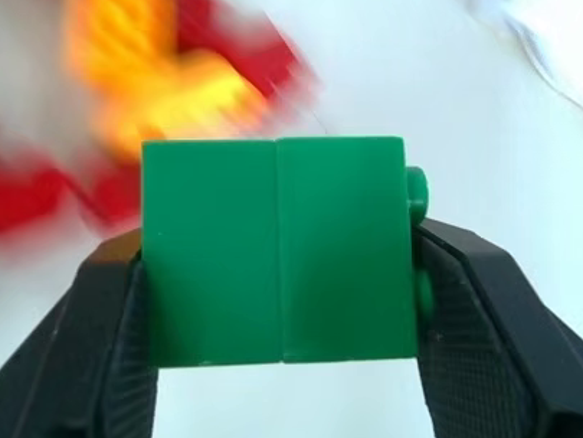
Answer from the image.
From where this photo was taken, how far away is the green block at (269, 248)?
0.084 metres
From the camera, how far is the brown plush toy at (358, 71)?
I don't see a brown plush toy.
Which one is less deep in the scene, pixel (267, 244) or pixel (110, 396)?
pixel (110, 396)
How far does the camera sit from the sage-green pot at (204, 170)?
The camera can't see the sage-green pot from here.
